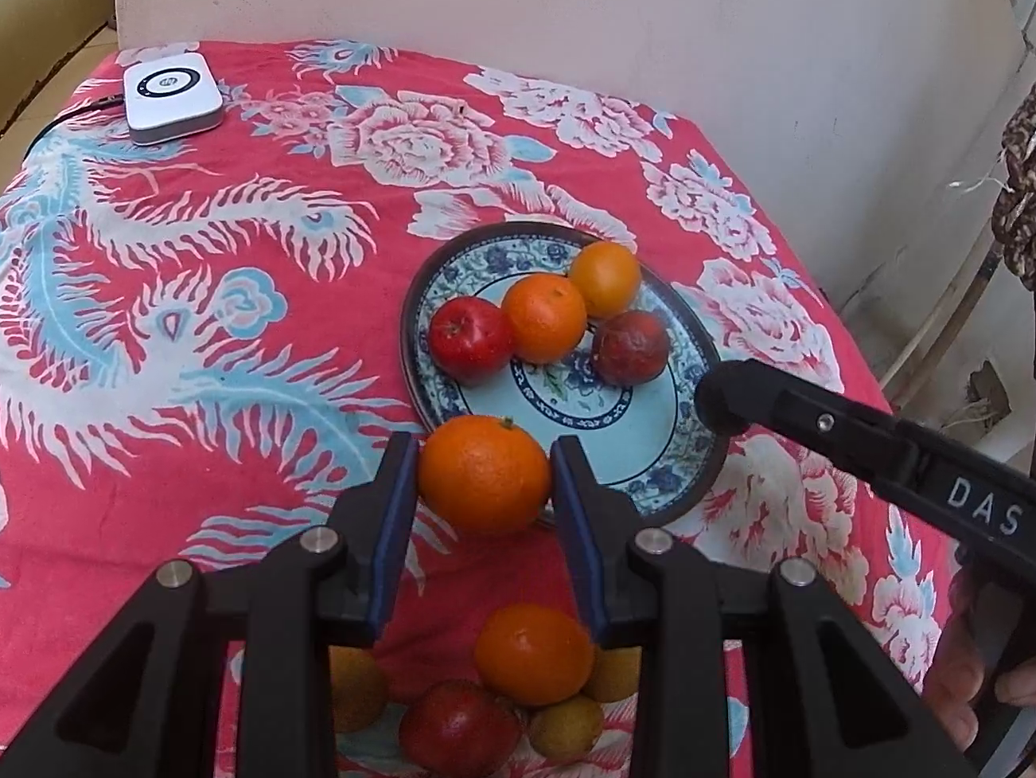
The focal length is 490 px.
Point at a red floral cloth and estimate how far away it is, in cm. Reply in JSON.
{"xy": [127, 287], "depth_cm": 16.4}
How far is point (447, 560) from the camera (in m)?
0.142
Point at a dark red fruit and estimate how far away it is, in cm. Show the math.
Position in the image: (630, 345)
Edge pixels: (618, 316), (642, 384)
Size in pixels = sqrt((642 - 618)^2 + (384 - 316)^2) = 72 px
Actual size: about 2.9 cm
Distance from the camera = focal length * actual size / size in pixels = 490 * 2.9 / 72 = 19.7 cm
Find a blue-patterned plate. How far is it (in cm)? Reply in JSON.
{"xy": [640, 439], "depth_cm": 18.8}
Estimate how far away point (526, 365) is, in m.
0.195
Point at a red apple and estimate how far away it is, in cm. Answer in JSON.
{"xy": [461, 730], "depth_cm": 9.0}
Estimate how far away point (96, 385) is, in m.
0.136
